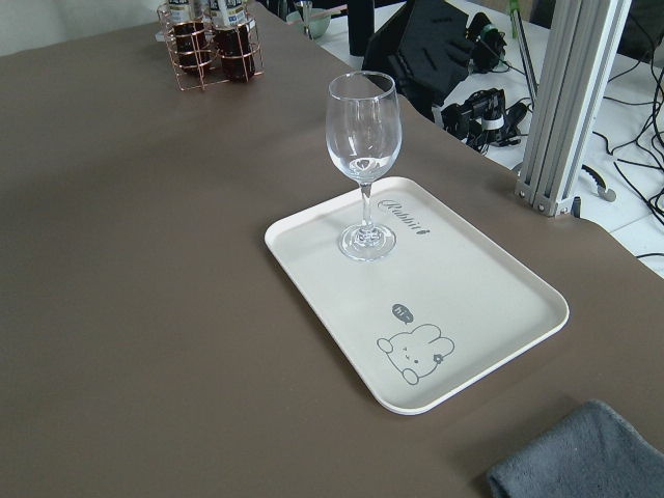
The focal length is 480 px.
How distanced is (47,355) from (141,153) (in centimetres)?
40.8

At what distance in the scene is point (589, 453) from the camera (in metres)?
0.365

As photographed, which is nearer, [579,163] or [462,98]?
[579,163]

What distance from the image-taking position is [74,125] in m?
0.901

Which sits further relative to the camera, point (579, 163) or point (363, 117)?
point (579, 163)

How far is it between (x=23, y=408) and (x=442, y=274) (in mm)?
441

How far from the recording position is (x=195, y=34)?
96.1 centimetres

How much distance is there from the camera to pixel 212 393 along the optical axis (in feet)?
1.469

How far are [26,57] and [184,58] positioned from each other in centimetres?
53.5

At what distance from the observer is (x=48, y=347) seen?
1.659 ft

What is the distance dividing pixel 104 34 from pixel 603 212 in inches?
51.22

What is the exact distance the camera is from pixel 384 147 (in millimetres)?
465

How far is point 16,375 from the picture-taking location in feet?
1.579

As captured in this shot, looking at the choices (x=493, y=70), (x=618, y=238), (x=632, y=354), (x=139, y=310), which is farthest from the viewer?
(x=493, y=70)

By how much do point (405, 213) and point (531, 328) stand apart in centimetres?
22.0

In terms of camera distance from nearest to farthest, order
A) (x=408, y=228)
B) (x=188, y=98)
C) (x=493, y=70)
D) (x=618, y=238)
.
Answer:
(x=408, y=228)
(x=618, y=238)
(x=188, y=98)
(x=493, y=70)

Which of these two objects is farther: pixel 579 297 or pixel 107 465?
pixel 579 297

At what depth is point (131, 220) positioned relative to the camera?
2.171ft

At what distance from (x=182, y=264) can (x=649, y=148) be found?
846mm

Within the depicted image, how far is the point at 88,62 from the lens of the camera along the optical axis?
1.156 meters

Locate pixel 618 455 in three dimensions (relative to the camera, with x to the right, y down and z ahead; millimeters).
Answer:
(217, 159, 363)

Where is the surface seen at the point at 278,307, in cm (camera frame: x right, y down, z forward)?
(-5.9, 6.5, 52.1)

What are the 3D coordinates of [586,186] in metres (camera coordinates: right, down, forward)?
(0.424, -0.103, 0.802)
